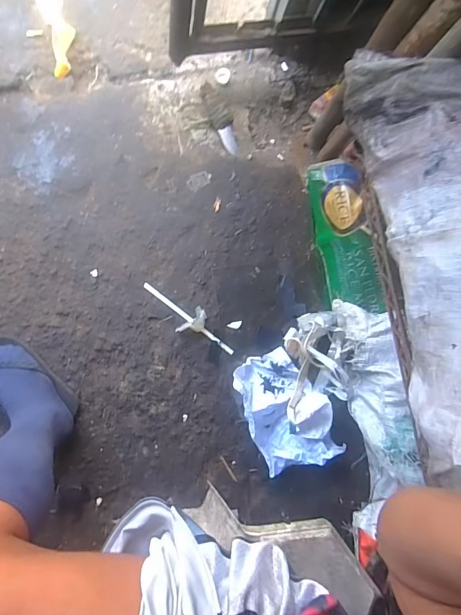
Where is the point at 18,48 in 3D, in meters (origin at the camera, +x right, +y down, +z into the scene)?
(-0.614, -0.751, 1.013)

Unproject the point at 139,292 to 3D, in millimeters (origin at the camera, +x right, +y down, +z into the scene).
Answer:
(-208, -35, 832)

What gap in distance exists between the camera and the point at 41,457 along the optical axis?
52.0cm

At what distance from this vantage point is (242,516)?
2.717 feet

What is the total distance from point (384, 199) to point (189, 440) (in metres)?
0.605

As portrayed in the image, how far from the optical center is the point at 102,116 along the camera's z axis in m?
0.855

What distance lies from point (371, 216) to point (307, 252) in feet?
0.713

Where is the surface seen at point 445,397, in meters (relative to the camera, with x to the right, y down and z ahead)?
(0.263, 0.110, 0.502)

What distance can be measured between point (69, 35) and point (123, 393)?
1.025 metres

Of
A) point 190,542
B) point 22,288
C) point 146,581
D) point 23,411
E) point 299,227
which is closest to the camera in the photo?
point 146,581

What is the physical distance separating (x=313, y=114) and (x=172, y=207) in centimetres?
42.2

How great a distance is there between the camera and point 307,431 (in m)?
0.798

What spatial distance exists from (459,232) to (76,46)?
1.127 metres

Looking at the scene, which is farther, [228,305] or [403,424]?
[228,305]

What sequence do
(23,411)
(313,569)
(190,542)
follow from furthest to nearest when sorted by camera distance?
(23,411) → (313,569) → (190,542)

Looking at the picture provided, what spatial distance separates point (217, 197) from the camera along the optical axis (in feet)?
2.866

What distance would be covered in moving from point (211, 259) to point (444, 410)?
53.4 cm

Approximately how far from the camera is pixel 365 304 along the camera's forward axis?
796mm

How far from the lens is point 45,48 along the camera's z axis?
1.020 metres

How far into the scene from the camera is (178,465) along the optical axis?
81.9cm

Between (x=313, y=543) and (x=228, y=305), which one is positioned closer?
(x=313, y=543)

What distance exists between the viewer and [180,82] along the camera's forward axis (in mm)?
892

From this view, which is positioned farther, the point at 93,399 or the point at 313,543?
the point at 93,399
